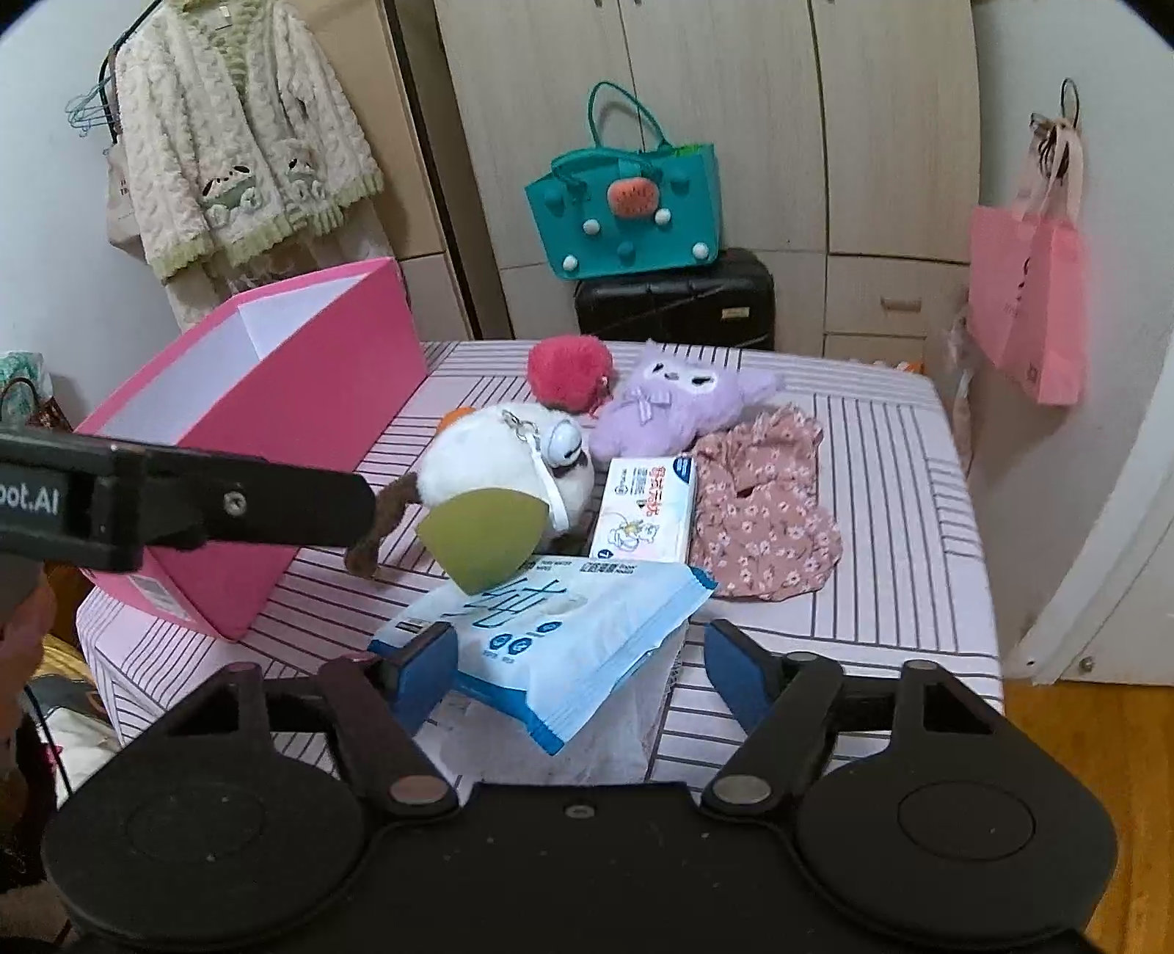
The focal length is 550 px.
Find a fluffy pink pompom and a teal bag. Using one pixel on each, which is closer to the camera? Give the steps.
Fluffy pink pompom: pixel (569, 369), depth ≈ 35.1 cm
Teal bag: pixel (609, 210), depth ≈ 80.5 cm
Depths: 35.1 < 80.5
Answer: fluffy pink pompom
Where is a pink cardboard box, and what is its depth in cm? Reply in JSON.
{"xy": [299, 369], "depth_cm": 29.5}
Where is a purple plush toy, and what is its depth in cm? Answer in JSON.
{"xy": [670, 402], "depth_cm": 30.2}
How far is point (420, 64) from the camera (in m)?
0.80
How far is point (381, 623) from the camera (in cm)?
25.8
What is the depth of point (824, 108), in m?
0.73
